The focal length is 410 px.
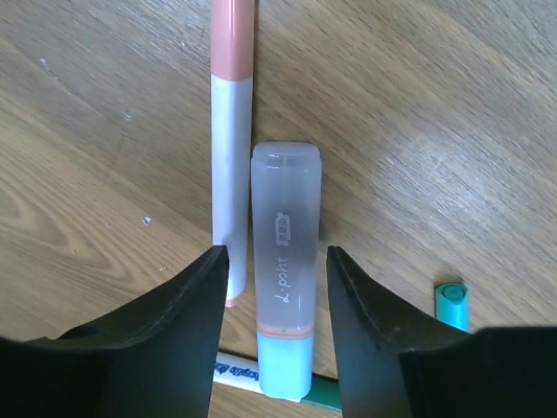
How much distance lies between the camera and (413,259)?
15.8 centimetres

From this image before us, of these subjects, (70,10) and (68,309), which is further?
(68,309)

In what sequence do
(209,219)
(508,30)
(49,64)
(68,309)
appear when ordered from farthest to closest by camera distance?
(68,309) > (209,219) > (49,64) > (508,30)

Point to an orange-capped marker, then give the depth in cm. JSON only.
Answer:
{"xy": [230, 124], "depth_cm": 13.0}

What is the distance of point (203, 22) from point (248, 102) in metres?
0.03

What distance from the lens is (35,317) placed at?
0.662ft

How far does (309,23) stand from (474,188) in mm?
79

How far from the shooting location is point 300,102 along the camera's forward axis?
132 millimetres

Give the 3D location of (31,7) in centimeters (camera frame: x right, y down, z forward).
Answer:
(-7.6, -6.2, 12.7)

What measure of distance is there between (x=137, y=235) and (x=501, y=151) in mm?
139

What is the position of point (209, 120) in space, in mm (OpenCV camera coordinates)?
(-23, -30, 139)

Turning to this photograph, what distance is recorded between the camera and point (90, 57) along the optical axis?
0.13 metres

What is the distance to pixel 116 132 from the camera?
0.14 m

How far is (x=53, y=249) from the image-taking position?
0.18 meters

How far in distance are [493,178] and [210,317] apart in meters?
0.10

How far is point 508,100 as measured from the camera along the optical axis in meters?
0.12

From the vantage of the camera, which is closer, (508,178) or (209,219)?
(508,178)

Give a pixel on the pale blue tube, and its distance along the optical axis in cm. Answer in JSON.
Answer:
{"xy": [284, 260], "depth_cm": 14.6}

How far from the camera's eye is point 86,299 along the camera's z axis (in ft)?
0.63
